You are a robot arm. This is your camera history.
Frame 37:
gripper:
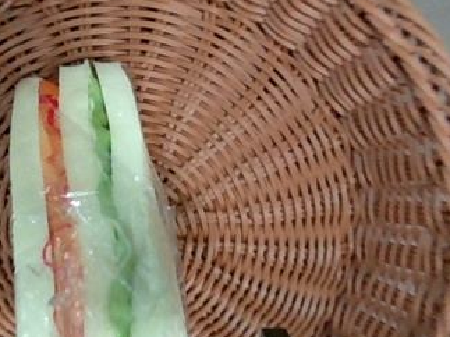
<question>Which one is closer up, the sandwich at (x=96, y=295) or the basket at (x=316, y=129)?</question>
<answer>The sandwich</answer>
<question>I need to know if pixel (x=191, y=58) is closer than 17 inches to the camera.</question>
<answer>Yes</answer>
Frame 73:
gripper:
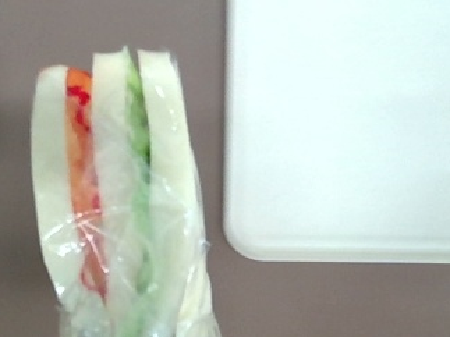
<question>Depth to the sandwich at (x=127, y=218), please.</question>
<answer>~5.3 inches</answer>
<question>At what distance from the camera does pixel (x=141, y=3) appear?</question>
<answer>~16.3 inches</answer>
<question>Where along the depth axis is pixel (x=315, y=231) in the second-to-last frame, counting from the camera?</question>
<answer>~10.2 inches</answer>
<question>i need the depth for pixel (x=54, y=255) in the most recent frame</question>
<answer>~5.2 inches</answer>
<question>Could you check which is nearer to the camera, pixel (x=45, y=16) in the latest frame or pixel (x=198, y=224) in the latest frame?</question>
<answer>Pixel (x=198, y=224) in the latest frame</answer>
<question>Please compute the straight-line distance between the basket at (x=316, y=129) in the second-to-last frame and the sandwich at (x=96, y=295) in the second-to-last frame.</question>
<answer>~5.1 inches</answer>
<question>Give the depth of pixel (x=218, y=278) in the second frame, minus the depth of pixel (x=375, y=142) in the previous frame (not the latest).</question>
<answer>9.1 inches</answer>
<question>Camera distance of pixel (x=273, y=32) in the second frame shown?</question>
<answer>~16.5 inches</answer>
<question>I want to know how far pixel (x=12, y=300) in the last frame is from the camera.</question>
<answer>~18.5 inches</answer>
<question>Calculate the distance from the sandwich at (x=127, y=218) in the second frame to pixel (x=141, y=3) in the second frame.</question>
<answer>~12.5 inches</answer>
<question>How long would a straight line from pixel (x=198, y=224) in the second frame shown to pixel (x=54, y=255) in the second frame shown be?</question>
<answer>~1.4 inches</answer>
